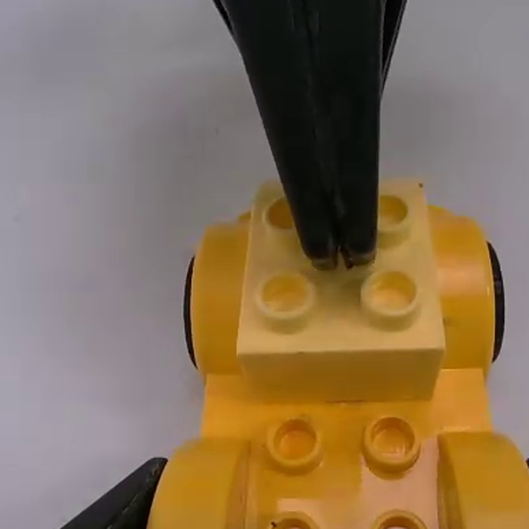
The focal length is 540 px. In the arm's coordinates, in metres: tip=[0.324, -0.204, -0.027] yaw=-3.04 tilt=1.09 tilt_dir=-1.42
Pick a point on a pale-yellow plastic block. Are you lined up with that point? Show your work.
Pale-yellow plastic block: pixel (339, 372)
Spot straight below the gripper: (339, 491)
Offset right in the picture ≈ 0.003 m
Offset up in the picture ≈ 0.015 m
Picture right, in the arm's axes = (cos(yaw), sin(yaw)) = (cos(-3.04), sin(-3.04)) = (-0.995, -0.101)
Picture up, in the arm's axes = (-sin(yaw), cos(yaw)) = (0.101, -0.995)
Move = offset right × picture right + offset up × picture up = 0.003 × (-0.995, -0.101) + 0.015 × (0.101, -0.995) = (-0.001, -0.015) m
Target = tip + move = (0.324, -0.204) + (-0.001, -0.015) = (0.323, -0.219) m
Length of the move = √((-0.001)² + (-0.015)²) = 0.015 m
Lined up (within 0.02 m)? 0.015 < 0.02, so yes
